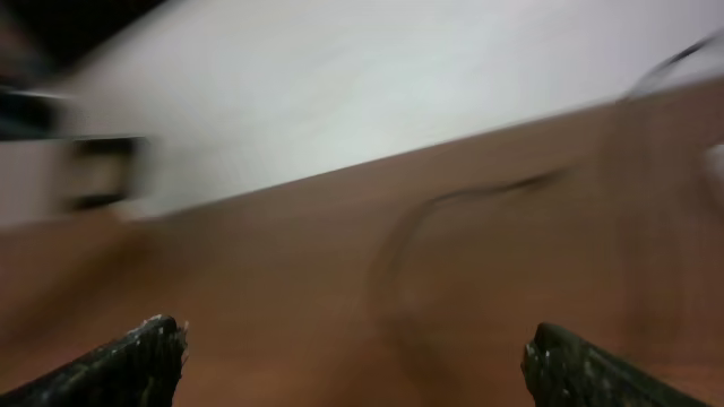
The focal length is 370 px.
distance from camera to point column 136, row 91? 76.8 centimetres
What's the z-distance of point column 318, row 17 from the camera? 57.1 centimetres
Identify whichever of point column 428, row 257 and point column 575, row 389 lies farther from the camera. point column 428, row 257
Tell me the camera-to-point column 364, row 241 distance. 46.1 centimetres
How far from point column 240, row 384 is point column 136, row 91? 69.0 centimetres
